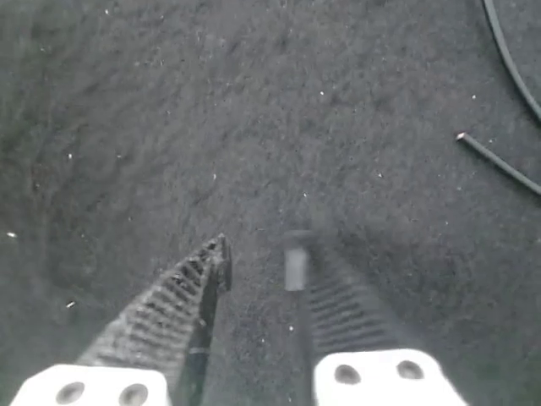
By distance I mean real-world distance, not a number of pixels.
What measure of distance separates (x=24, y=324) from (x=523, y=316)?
0.640ft

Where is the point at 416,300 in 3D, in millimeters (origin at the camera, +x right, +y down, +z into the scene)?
(57, 39, 147)

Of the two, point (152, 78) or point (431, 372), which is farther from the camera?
point (152, 78)

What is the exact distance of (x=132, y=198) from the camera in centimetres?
15.6

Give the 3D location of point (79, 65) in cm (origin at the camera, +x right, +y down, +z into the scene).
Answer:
(-7.7, -5.4, 15.9)

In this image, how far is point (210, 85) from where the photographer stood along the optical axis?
6.13 inches

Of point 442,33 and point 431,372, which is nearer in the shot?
point 431,372

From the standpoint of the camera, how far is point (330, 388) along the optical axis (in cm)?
7.2

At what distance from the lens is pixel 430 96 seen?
15.1cm

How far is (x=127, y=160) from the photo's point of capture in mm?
157

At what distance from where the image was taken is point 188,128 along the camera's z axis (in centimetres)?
15.6

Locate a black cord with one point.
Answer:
(505, 52)

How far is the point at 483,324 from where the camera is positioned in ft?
0.475

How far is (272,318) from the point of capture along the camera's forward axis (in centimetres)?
15.0

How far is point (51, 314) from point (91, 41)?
11.2 centimetres

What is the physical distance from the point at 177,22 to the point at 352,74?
74mm

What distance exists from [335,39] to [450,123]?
5.6 centimetres
